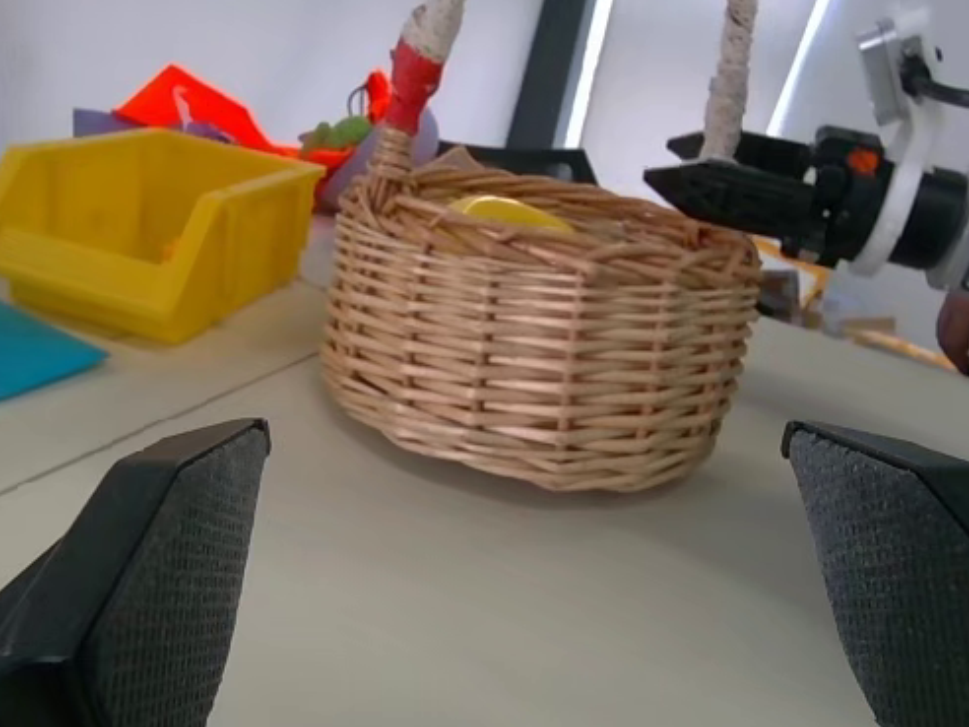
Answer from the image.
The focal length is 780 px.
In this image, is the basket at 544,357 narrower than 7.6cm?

No

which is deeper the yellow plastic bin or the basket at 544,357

The yellow plastic bin, it's more distant.

